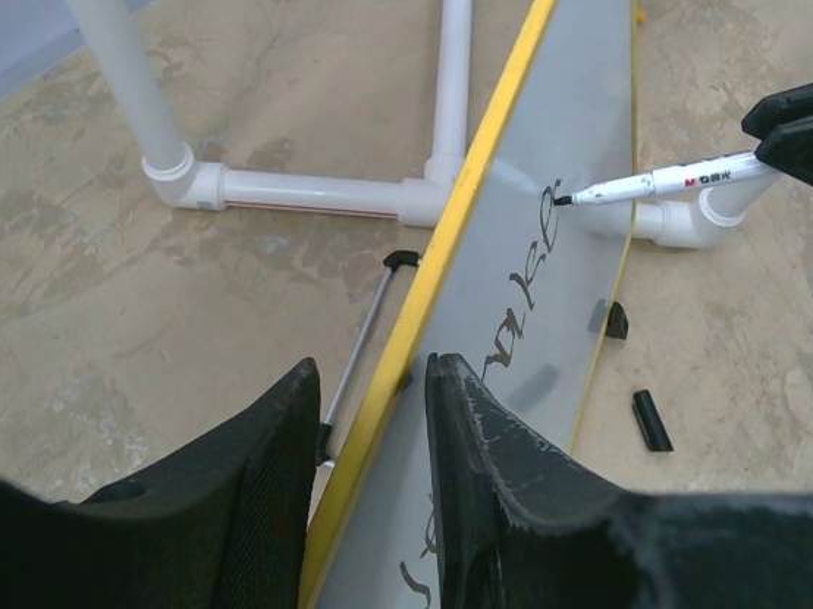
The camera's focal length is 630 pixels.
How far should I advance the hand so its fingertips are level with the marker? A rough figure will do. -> Approx. 3 in
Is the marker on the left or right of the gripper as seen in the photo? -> Right
